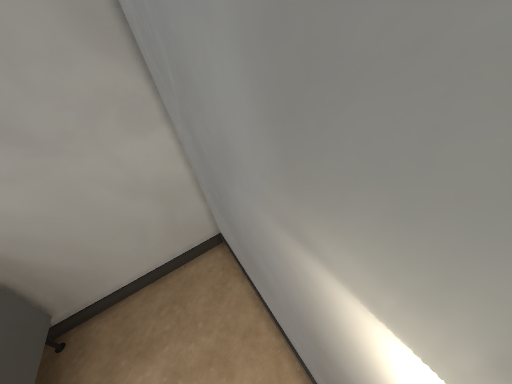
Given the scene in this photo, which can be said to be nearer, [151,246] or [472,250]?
[472,250]

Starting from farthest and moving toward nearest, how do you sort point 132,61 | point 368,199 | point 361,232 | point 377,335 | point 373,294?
point 132,61 > point 377,335 > point 373,294 > point 361,232 > point 368,199

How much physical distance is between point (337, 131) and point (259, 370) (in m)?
1.003

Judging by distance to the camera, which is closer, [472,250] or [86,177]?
[472,250]

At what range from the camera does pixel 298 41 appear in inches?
5.13

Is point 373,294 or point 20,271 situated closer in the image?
point 373,294

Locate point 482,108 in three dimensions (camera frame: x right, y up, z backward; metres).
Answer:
(0.080, 0.030, -0.074)

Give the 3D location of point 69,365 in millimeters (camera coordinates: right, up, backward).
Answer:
(-864, -804, -966)

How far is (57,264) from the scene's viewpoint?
0.939 meters

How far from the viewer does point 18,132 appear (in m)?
0.697

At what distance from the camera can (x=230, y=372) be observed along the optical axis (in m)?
0.828

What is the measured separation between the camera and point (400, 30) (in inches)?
3.31

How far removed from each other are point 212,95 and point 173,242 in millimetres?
1067

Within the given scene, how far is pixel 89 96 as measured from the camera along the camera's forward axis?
74.6 cm

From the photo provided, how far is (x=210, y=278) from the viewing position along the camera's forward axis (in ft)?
3.876

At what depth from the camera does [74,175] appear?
82.5 centimetres

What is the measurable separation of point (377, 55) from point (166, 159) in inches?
39.48

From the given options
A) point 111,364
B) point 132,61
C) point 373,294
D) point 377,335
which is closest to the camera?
point 373,294

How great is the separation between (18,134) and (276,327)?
119.6cm

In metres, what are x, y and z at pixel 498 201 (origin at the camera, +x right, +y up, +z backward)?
(0.095, -0.004, -0.082)

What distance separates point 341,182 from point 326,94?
0.204 ft

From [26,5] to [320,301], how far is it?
41.77 inches

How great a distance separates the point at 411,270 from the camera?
5.31 inches
